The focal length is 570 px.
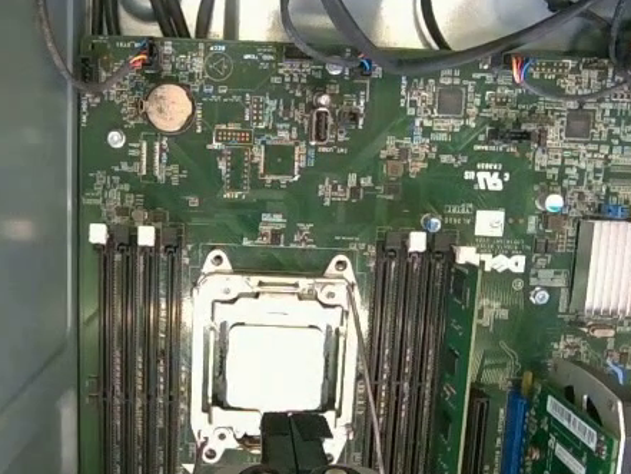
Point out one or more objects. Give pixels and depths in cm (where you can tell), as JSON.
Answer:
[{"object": "cpu", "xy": [282, 364], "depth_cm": 26.0}, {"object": "motherboard", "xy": [233, 198], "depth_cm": 25.4}, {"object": "thin wire lever", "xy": [364, 363]}, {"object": "socket", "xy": [206, 300], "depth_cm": 25.7}]

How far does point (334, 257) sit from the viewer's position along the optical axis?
0.26 metres

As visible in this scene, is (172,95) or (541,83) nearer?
(172,95)

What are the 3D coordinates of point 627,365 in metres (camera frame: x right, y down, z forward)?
(0.148, 0.061, 0.286)

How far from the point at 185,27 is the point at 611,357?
0.25 metres

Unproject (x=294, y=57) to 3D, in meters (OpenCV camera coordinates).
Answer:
(-0.010, -0.077, 0.243)

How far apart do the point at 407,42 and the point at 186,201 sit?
125 mm

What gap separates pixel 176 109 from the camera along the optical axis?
0.24m

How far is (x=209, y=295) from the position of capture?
0.841 feet

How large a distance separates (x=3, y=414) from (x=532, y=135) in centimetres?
24.2

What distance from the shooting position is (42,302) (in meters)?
0.21

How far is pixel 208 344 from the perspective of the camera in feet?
0.86

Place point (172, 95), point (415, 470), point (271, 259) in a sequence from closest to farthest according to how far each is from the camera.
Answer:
point (172, 95), point (271, 259), point (415, 470)

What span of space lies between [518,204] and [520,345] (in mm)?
67

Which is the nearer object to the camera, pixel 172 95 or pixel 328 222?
pixel 172 95

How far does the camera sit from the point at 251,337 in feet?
0.84

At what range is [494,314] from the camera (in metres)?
0.28

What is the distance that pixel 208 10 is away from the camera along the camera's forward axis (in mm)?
251
